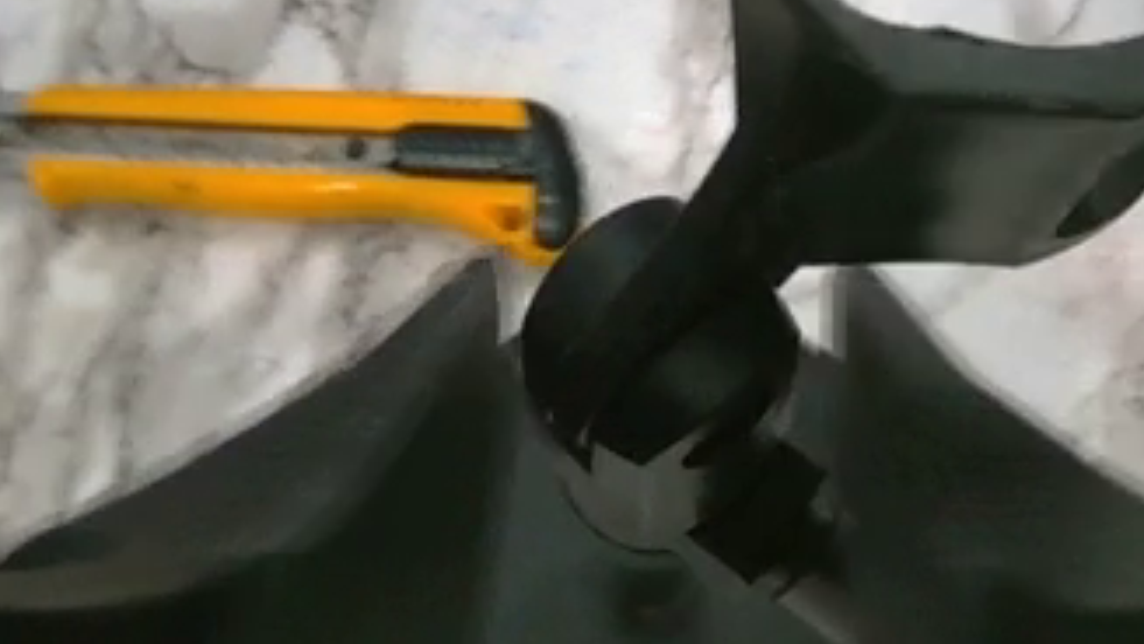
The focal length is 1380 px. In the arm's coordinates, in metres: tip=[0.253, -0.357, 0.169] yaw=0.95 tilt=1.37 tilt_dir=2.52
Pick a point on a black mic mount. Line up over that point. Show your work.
Black mic mount: pixel (995, 124)
Where the gripper would land: (670, 295)
Gap right in the picture ~ 0.019 m
Gap up in the picture ~ -0.017 m (as if seen from straight overhead; perspective puts the point's pixel above the landing spot)
Picture right, in the arm's axes = (cos(yaw), sin(yaw)) = (cos(0.95), sin(0.95)) = (0.582, 0.813)
Picture up, in the arm's axes = (-sin(yaw), cos(yaw)) = (-0.813, 0.582)
Move = gap right * picture right + gap up * picture up = 0.019 * (0.582, 0.813) + (-0.017) * (-0.813, 0.582) = (0.025, 0.006) m
Target = tip + move = (0.253, -0.357) + (0.025, 0.006) = (0.278, -0.351) m
Distance to move = sqrt(0.025**2 + 0.006**2) = 0.026 m
Already lined up (within 0.02 m)? 0.026 >= 0.02, so no
